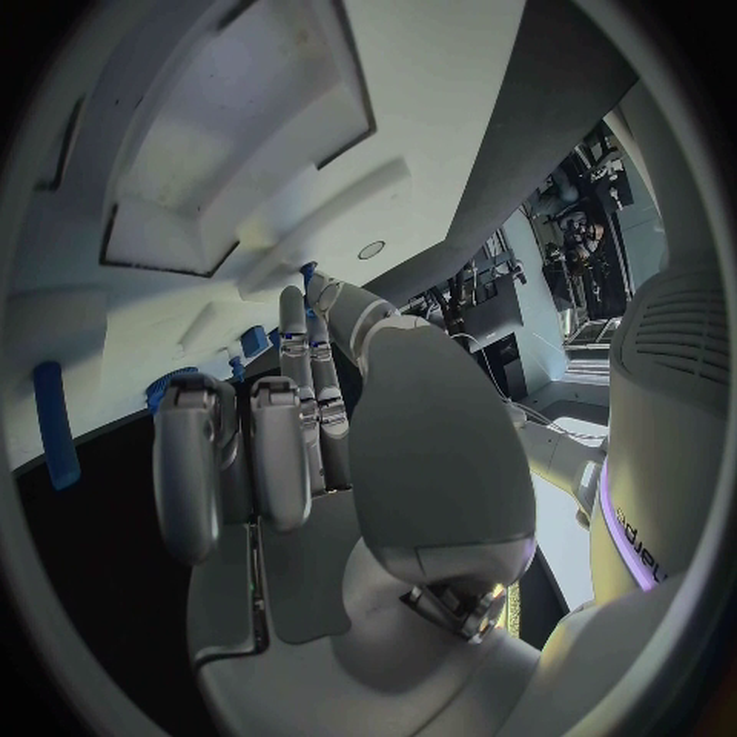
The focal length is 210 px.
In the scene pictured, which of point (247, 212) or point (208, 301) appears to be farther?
point (208, 301)

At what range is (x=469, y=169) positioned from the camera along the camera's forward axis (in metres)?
0.101

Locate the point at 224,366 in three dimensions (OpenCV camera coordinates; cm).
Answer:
(-18.5, -0.2, 23.9)

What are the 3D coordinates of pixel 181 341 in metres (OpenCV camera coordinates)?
(-0.137, -0.016, 0.120)

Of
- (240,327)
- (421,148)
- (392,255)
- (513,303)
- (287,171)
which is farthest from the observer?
(513,303)

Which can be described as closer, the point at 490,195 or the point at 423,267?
the point at 490,195

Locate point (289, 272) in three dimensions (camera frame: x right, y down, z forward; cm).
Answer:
(-4.6, -4.8, 11.9)

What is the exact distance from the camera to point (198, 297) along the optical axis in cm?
9.3

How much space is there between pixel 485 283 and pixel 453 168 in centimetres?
148.5

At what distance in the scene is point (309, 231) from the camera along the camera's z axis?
9.4 centimetres

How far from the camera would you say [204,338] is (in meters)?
0.127

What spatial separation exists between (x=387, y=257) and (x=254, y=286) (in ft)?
0.428

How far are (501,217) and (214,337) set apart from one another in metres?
0.357

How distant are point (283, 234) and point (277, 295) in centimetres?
5.4

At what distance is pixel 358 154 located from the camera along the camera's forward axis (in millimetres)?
67

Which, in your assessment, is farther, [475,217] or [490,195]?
[475,217]

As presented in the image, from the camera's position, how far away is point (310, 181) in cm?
7.0

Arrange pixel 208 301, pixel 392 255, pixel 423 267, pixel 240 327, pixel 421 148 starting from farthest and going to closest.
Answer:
1. pixel 423 267
2. pixel 392 255
3. pixel 240 327
4. pixel 208 301
5. pixel 421 148

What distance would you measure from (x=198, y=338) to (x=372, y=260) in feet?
0.493

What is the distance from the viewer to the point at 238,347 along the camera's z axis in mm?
188

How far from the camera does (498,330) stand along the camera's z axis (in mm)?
1319

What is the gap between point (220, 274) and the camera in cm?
8.9

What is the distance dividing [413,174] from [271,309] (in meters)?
0.131
